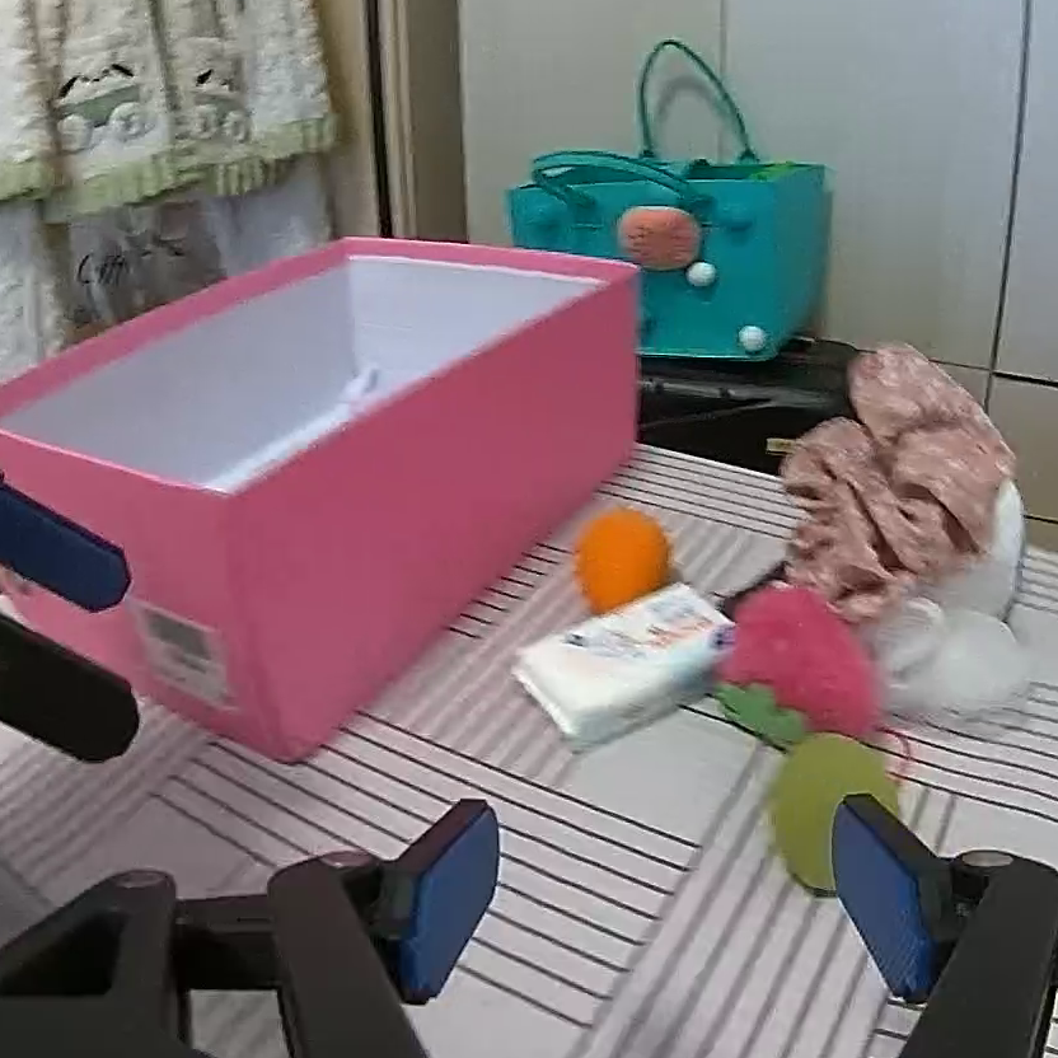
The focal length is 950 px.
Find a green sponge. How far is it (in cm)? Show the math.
Pixel: (825, 768)
Endpoints: (782, 857), (870, 751)
Apparent span = sqrt((870 - 782)**2 + (857 - 751)**2) = 138 px
Actual span ~ 4.2 cm
Depth = focal length * actual span / apparent span = 950 * 4.2 / 138 = 28.9 cm
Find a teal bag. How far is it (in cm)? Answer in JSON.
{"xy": [748, 286], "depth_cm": 94.4}
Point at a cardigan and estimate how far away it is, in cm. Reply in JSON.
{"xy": [140, 40], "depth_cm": 92.0}
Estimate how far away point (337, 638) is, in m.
0.321
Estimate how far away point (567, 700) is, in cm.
32.6
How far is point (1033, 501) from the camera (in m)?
1.172
